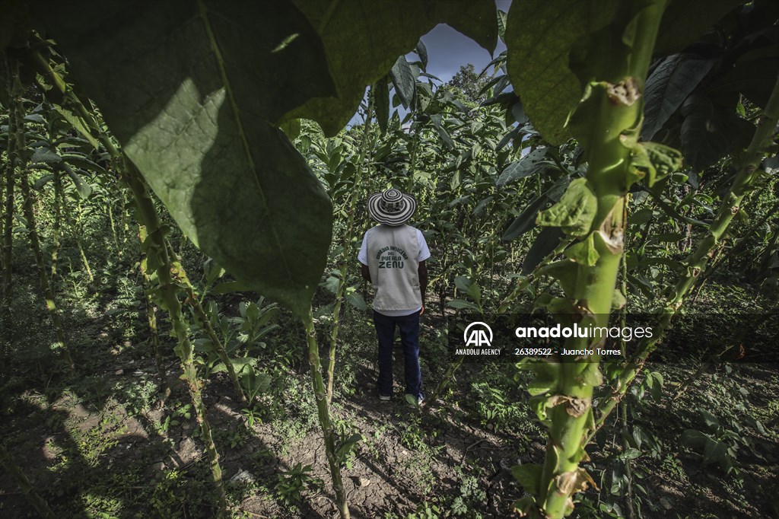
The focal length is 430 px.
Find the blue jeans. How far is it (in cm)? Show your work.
Pixel: (408, 351)
Edges: (395, 317), (406, 393)
Size in pixels = sqrt((406 - 395)^2 + (393 - 317)^2) = 77 px
True size: about 65.6 cm
Depth = focal length * true size / size in pixels = 430 * 65.6 / 77 = 366.3 cm
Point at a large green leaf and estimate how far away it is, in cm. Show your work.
Pixel: (671, 89)
Edges: (641, 138), (694, 55)
Size in pixels = sqrt((694 - 641)^2 + (138 - 55)^2) = 98 px
True size: about 30.8 cm
Depth = focal length * true size / size in pixels = 430 * 30.8 / 98 = 135.1 cm
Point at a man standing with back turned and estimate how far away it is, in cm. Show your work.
Pixel: (395, 285)
Edges: (391, 189), (407, 394)
Size in pixels = sqrt((407 - 391)^2 + (394 - 189)^2) = 206 px
True size: about 173.1 cm
Depth = focal length * true size / size in pixels = 430 * 173.1 / 206 = 361.3 cm
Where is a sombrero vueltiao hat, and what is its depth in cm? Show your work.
Pixel: (391, 206)
Edges: (367, 205), (416, 207)
Size in pixels = sqrt((416 - 367)^2 + (207 - 205)^2) = 49 px
True size: about 40.5 cm
Depth = focal length * true size / size in pixels = 430 * 40.5 / 49 = 355.4 cm
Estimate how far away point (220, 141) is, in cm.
84.8
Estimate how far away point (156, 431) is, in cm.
303.4
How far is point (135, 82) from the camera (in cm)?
82.4
